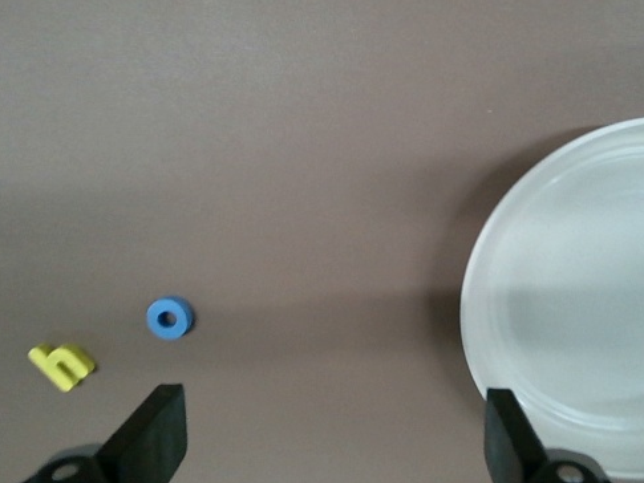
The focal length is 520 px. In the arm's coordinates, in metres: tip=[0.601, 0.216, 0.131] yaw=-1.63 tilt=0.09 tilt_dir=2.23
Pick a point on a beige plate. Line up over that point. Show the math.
Beige plate: pixel (635, 289)
Where the gripper would land: (369, 275)
Error right in the picture: about 0.149 m
Error up in the picture: about -0.007 m
Picture right, in the arm's axes = (cos(yaw), sin(yaw)) = (cos(-1.63), sin(-1.63)) = (-0.059, -0.998)
Picture up, in the arm's axes = (-sin(yaw), cos(yaw)) = (0.998, -0.059)
Move = error right * picture right + error up * picture up = 0.149 * (-0.059, -0.998) + (-0.007) * (0.998, -0.059) = (-0.016, -0.148) m
Target = tip + move = (0.601, 0.216) + (-0.016, -0.148) = (0.585, 0.068) m
Length of the move = sqrt((-0.016)^2 + (-0.148)^2) = 0.149 m
Lined up before moving (within 0.02 m)? 0.149 >= 0.02, so no
